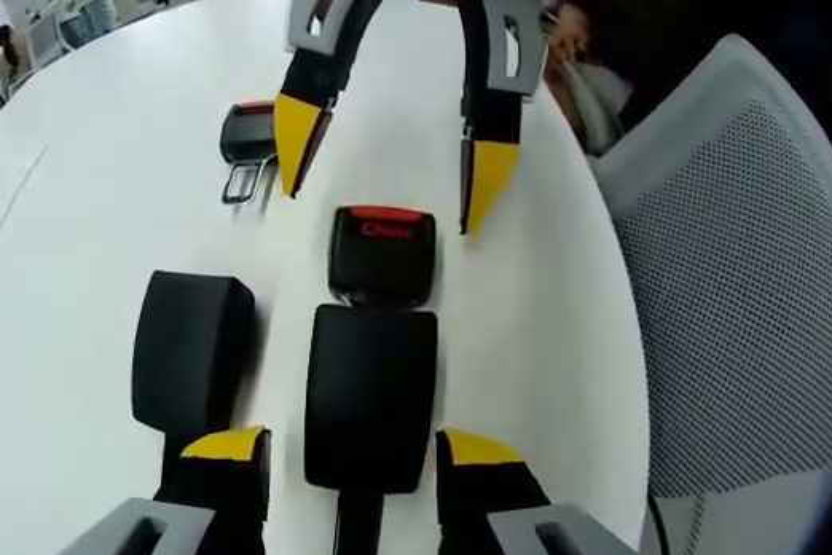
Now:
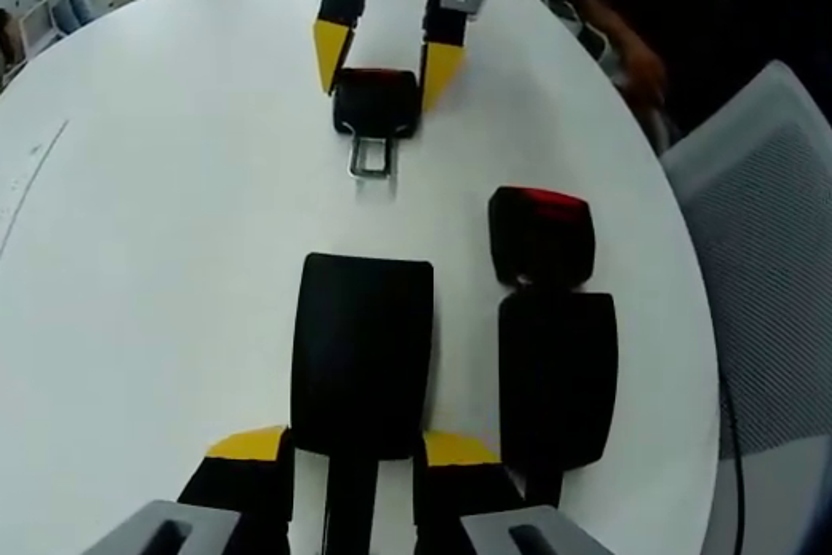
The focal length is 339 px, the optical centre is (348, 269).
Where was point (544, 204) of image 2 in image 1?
[373, 219]
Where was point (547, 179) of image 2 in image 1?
[423, 194]
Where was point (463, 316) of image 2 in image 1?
[292, 326]
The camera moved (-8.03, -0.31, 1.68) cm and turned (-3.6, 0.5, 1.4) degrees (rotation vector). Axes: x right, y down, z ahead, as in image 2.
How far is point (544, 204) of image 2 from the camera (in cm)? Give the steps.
Match in image 1: (373, 219)
Lens distortion: too large to triangulate
Depth by eye ≈ 13.4 cm
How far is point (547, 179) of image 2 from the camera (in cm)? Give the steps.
Match in image 1: (423, 194)
Lens distortion: too large to triangulate
Depth by eye ≈ 17.7 cm
